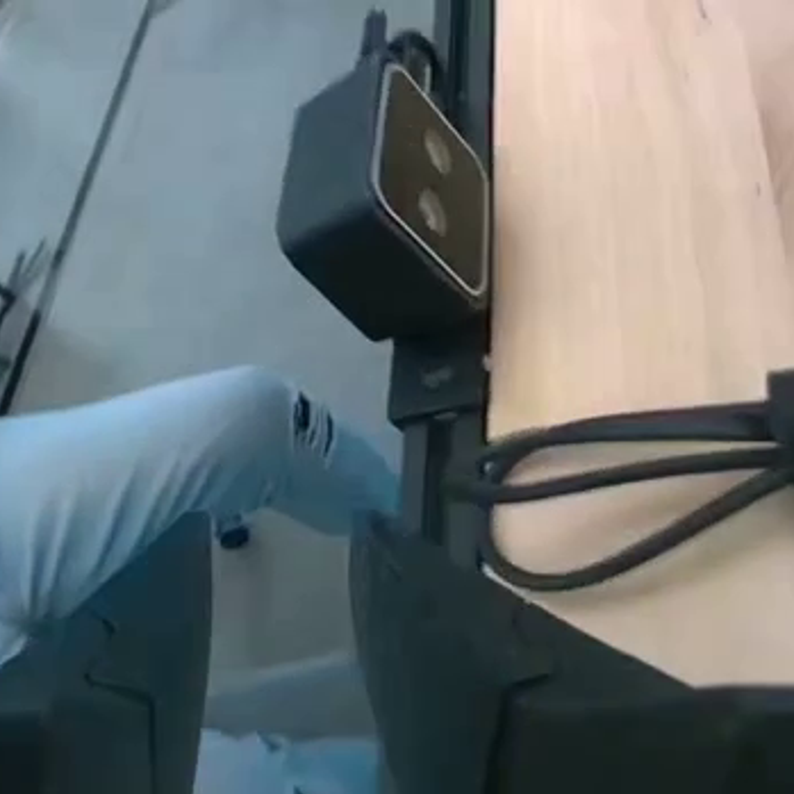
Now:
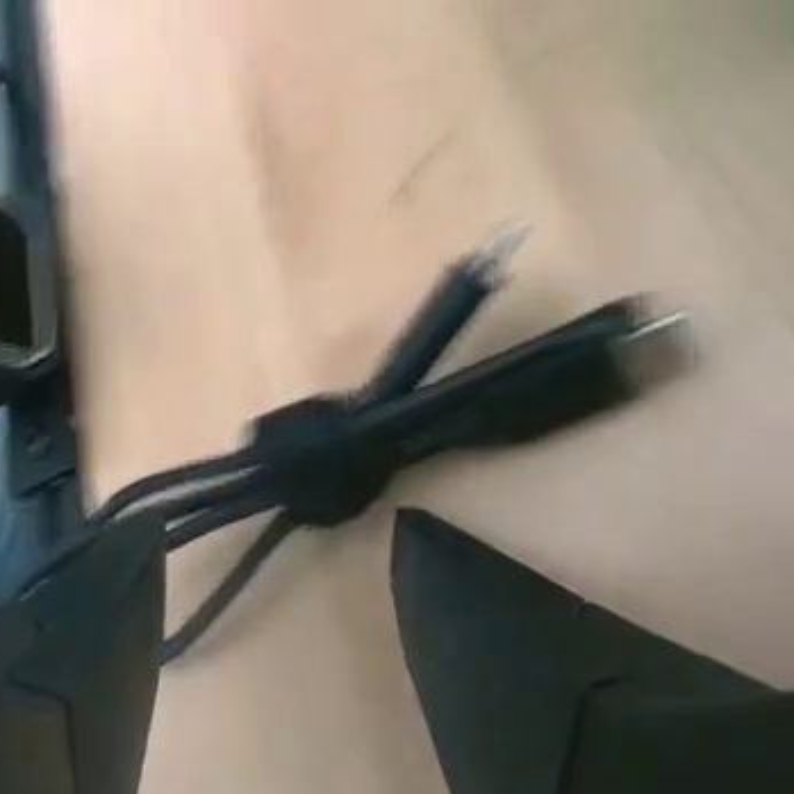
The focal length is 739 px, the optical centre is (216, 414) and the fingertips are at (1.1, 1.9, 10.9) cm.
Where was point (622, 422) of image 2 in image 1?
out of view
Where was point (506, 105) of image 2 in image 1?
out of view
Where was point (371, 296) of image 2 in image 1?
out of view
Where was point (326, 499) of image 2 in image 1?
out of view
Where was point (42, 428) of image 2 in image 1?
[448, 362]
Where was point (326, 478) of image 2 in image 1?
out of view
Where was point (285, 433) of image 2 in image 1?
out of view
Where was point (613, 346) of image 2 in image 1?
out of view
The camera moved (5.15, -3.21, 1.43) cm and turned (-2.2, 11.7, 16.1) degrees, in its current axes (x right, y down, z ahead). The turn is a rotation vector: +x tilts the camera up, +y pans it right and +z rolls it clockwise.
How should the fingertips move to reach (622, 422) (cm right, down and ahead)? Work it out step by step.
In image 1: out of view, so can't triangulate
Depth by eye ≈ 9.8 cm
Right of the camera = (x - centre x) · depth / focal length = (622 - 216) · 9.8 / 739 = 5.4 cm
Down from the camera = (y - centre y) · depth / focal length = (422 - 414) · 9.8 / 739 = 0.1 cm
Offset = (right, down, depth) - fingertips = (5.4, 0.1, 9.8) - (1.1, 1.9, 10.9) = (4.3, -1.8, -1.1) cm
Would the fingertips close on that exact spot? no
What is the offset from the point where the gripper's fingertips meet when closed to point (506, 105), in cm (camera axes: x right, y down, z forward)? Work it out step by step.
In image 1: out of view, so can't triangulate
Depth by eye ≈ 11.8 cm
Right of the camera = (x - centre x) · depth / focal length = (506 - 216) · 11.8 / 739 = 4.6 cm
Down from the camera = (y - centre y) · depth / focal length = (105 - 414) · 11.8 / 739 = -4.9 cm
Offset = (right, down, depth) - fingertips = (4.6, -4.9, 11.8) - (1.1, 1.9, 10.9) = (3.5, -6.8, 0.9) cm
Would the fingertips close on that exact spot? no
